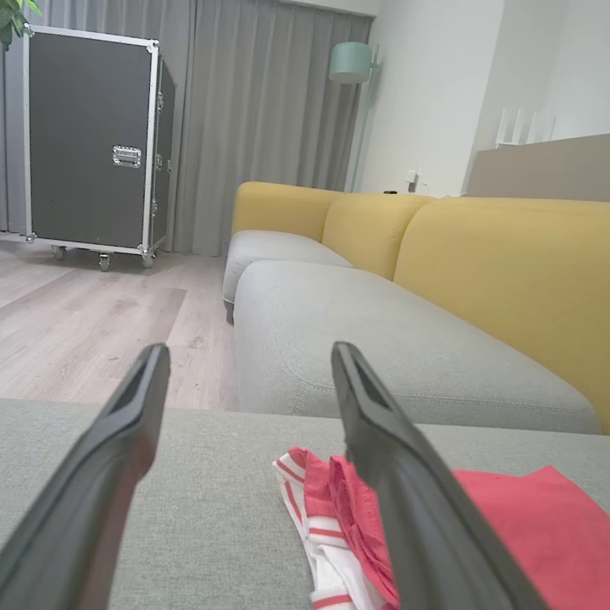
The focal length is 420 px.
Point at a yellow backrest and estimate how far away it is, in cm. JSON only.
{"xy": [594, 296], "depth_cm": 75.5}
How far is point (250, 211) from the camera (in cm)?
275.6
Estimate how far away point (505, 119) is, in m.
1.645
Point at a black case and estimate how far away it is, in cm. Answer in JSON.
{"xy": [90, 135], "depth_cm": 230.3}
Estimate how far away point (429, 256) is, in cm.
141.0
